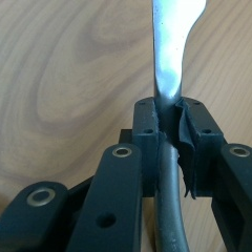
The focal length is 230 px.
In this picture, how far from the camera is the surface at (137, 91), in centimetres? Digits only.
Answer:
14.0
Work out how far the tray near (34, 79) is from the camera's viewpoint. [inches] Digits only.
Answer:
5.1
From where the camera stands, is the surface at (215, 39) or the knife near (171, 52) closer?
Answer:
knife near (171, 52)
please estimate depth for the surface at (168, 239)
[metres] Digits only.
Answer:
0.098
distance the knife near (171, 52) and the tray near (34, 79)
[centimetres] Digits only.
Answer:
7.8
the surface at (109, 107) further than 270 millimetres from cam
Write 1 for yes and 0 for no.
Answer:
0
